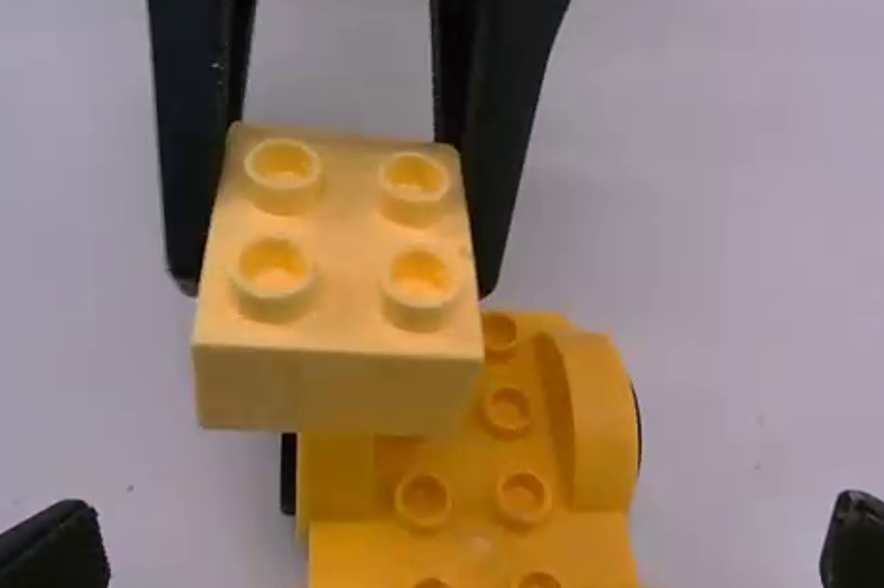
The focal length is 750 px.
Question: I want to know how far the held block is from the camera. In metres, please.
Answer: Approximately 0.087 m.

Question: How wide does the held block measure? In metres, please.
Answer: Around 0.031 m across.

